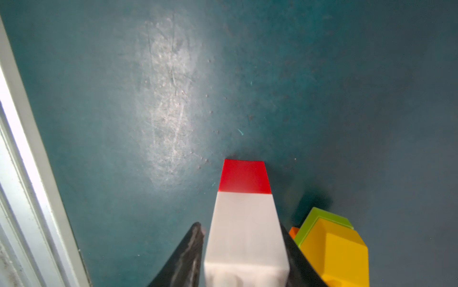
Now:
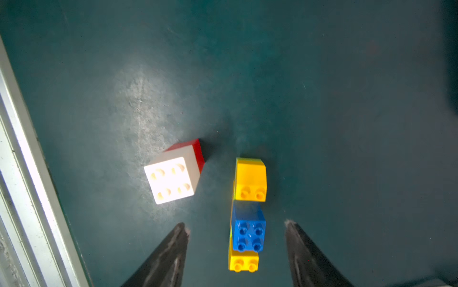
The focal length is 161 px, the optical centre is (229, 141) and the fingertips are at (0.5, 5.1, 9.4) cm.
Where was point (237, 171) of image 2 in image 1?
[325, 245]
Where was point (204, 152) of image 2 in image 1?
[270, 182]
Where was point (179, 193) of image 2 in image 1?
out of view
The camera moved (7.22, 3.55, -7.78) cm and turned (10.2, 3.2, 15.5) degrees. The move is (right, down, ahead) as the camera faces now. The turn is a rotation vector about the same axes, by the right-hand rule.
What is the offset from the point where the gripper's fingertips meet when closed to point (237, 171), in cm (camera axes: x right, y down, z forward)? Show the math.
In image 1: (325, 245)
Lens distortion: small
Corrected for the turn = (325, 245) rotated by (-10.2, -3.2, -15.5) degrees = (354, 253)
Disparity in x = 354 - 237 = 117 px
Pixels from centre = 354 - 229 = 125 px
Depth = (focal length * move right - pixels from centre * move ahead) / disparity = (161 * 7.22 - 125 * (-7.78)) / 117 = (1162.42 - (-972.5)) / 117 = 2134.92 / 117 = 18.2 cm
Right of the camera ≈ 0.9 cm
Down from the camera ≈ 3.1 cm
From the fingertips = (right, down, depth) - fingertips = (0.9, 3.1, 18.2) - (0.5, 5.1, 9.4) = (0.4, -2.0, 8.8) cm
Between the fingers? no
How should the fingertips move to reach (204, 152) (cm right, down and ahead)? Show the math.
In image 1: (270, 182)
Lens distortion: small
Corrected for the turn = (270, 182) rotated by (-10.2, -3.2, -15.5) degrees = (276, 201)
Disparity in x = 276 - 204 = 72 px
Pixels from centre = 276 - 229 = 47 px
Depth = (focal length * move right - pixels from centre * move ahead) / disparity = (161 * 7.22 - 47 * (-7.78)) / 72 = (1162.42 - (-365.66)) / 72 = 1528.08 / 72 = 21.2 cm
Right of the camera ≈ -3.4 cm
Down from the camera ≈ 1.3 cm
From the fingertips = (right, down, depth) - fingertips = (-3.4, 1.3, 21.2) - (0.5, 5.1, 9.4) = (-3.9, -3.8, 11.8) cm
Between the fingers? no
